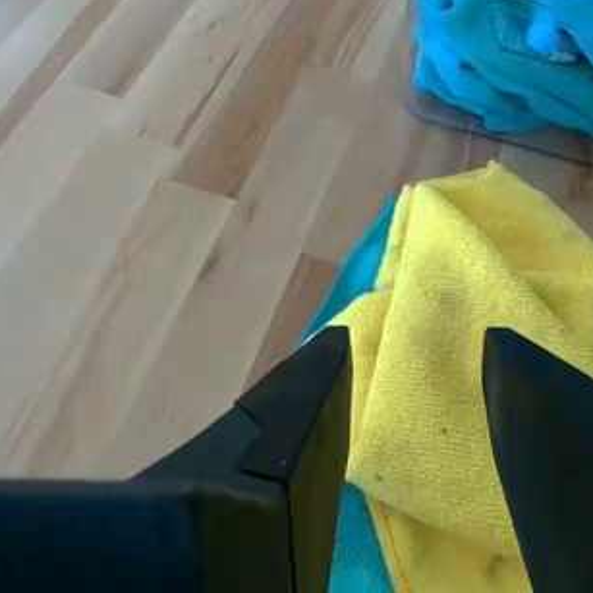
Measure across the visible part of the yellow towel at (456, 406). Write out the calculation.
Physical span ≈ 16.4 cm
Opposite edges: (382, 544), (561, 211)
Span in pixels = √((561 − 382)² + (544 − 211)²) = 378 px
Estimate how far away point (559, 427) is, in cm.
7.3
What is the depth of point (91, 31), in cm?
39.7
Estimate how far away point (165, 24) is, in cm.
40.8
